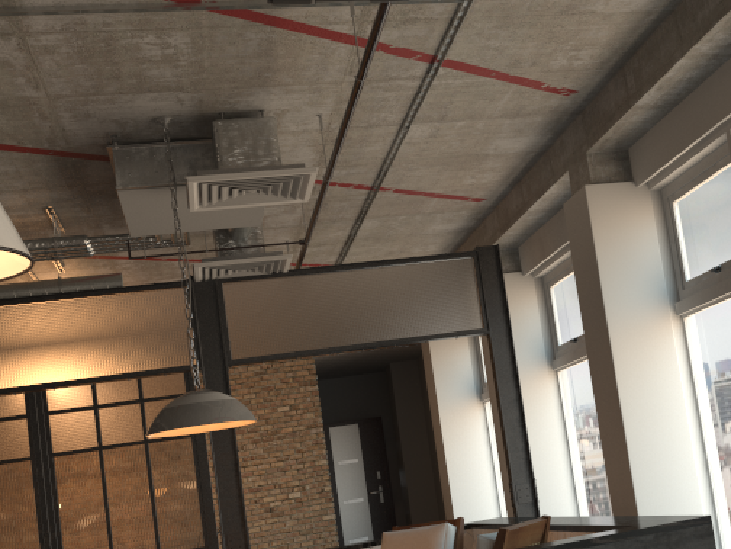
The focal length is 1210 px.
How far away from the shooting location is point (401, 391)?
49.3 feet

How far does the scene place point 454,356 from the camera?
12352 mm

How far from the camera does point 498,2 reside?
5.23 metres

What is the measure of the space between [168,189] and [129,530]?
11.4 feet

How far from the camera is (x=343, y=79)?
6016mm

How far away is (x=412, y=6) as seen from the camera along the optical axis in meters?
5.20

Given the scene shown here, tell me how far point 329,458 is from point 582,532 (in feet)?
34.6

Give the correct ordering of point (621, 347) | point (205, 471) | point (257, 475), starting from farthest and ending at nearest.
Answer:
point (257, 475)
point (205, 471)
point (621, 347)

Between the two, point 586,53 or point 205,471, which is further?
point 205,471

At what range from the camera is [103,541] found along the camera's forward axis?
9242mm

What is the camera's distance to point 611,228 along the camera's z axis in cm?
690

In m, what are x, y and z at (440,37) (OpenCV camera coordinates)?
(0.35, -1.08, 5.58)

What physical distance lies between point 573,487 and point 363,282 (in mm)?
2417

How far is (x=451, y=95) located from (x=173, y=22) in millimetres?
1748

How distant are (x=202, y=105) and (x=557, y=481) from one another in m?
4.62

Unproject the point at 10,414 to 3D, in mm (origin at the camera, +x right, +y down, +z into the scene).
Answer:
(-2436, 1005, 9347)

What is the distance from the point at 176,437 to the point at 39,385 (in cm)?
136

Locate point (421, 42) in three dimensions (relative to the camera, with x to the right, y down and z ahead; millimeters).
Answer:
(266, -1058, 5629)

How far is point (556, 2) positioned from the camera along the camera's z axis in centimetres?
528

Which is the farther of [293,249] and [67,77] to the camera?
[293,249]

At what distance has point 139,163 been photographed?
666cm

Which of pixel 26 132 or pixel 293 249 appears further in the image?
pixel 293 249

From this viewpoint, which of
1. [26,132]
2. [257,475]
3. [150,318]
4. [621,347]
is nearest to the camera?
[26,132]
